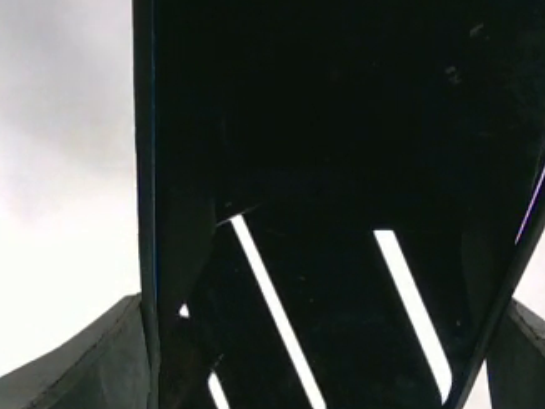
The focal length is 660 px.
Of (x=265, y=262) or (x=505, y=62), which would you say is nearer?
(x=505, y=62)

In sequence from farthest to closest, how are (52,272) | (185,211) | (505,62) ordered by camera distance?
(52,272) > (185,211) > (505,62)

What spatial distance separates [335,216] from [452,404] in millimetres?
58

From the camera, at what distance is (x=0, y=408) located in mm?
85

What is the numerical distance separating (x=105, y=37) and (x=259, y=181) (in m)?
0.101

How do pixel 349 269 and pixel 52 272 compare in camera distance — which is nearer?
pixel 349 269

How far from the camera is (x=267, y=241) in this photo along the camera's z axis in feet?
0.409

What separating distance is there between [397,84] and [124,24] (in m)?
0.116

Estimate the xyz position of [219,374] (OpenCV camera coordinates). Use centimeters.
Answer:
(-1.2, 3.8, 14.5)

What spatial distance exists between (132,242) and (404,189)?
0.517ft

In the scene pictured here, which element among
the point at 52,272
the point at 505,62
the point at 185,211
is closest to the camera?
the point at 505,62

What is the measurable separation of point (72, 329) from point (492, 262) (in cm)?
18.9

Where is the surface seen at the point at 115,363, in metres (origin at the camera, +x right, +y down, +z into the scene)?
(-0.027, 0.027, 0.113)

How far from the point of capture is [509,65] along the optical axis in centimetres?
9.9

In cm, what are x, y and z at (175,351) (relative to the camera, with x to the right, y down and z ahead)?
(-2.0, 3.2, 14.2)

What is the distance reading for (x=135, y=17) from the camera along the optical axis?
10.3cm

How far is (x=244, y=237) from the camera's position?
12.4 centimetres

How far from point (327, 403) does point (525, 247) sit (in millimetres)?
58

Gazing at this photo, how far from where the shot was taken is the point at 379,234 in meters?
0.121

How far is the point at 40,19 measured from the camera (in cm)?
18.2

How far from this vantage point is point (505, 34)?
0.096 meters

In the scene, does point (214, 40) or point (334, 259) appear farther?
point (334, 259)

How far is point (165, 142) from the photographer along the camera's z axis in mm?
114
